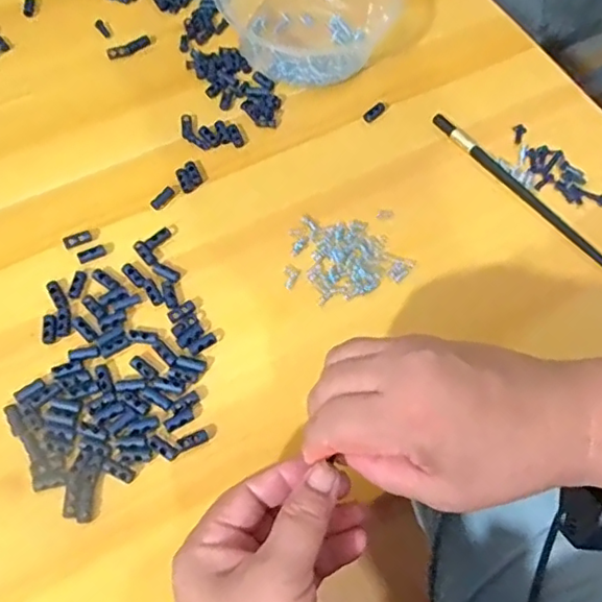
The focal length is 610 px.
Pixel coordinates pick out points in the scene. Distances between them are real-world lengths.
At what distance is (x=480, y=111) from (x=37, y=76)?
35.1cm

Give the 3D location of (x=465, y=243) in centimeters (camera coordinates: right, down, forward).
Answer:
(11.7, -4.1, 43.1)

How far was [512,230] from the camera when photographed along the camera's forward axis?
1.434ft

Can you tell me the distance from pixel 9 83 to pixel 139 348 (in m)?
0.252

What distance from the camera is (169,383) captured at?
37.3cm

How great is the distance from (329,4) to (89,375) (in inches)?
14.24

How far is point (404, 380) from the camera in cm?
24.6

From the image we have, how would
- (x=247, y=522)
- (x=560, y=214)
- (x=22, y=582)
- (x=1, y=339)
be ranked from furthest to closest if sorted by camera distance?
(x=560, y=214), (x=1, y=339), (x=22, y=582), (x=247, y=522)

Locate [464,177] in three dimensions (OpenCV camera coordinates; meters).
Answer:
(0.123, -0.093, 0.458)

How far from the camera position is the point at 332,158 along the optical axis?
18.00 inches

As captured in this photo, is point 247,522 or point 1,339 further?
point 1,339

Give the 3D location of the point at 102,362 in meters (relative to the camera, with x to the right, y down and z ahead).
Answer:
(-0.123, 0.038, 0.377)

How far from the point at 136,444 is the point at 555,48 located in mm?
1077

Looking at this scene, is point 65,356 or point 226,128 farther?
point 226,128

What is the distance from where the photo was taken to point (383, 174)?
0.454m

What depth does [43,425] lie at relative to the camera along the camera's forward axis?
35.9 centimetres

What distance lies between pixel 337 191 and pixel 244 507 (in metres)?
0.244

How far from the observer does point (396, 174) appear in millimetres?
455

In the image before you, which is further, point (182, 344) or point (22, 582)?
point (182, 344)

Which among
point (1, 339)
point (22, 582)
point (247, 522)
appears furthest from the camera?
point (1, 339)

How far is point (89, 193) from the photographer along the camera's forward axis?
431 millimetres

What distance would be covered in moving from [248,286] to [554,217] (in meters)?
0.226

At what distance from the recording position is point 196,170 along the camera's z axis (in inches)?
17.37
